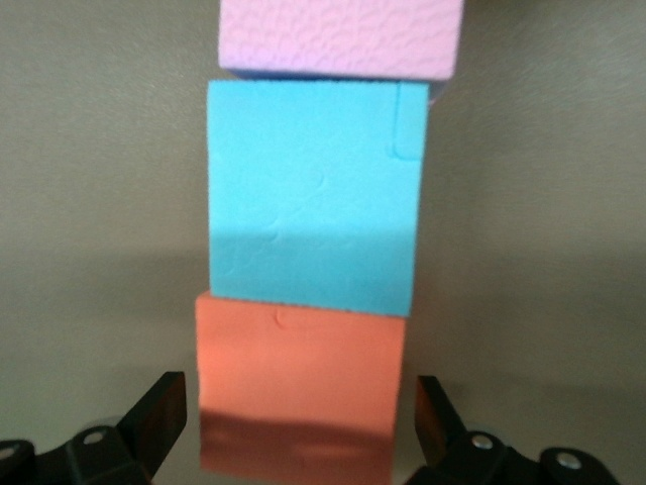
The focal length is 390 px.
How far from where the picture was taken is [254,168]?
104 millimetres

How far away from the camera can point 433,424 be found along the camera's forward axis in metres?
0.124

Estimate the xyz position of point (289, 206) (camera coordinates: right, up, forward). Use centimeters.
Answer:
(-1.0, 1.1, 10.4)

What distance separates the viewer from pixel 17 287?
19.5cm

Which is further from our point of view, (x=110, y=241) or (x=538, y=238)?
(x=110, y=241)

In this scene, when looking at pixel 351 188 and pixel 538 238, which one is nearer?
pixel 351 188

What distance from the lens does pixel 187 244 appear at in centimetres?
17.5

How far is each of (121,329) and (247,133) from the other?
137 mm

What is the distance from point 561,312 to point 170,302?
0.168m

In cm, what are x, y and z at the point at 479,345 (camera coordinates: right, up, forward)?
(6.4, -4.1, 16.1)

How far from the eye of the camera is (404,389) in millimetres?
169

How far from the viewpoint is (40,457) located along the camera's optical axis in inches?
4.13

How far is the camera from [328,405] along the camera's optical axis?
0.374 feet

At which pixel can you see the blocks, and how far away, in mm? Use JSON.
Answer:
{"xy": [314, 216], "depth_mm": 104}

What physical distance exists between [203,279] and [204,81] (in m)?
0.085

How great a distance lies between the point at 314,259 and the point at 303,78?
4.7cm

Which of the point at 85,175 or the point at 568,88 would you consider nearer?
the point at 568,88

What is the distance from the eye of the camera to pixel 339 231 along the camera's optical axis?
4.08 inches
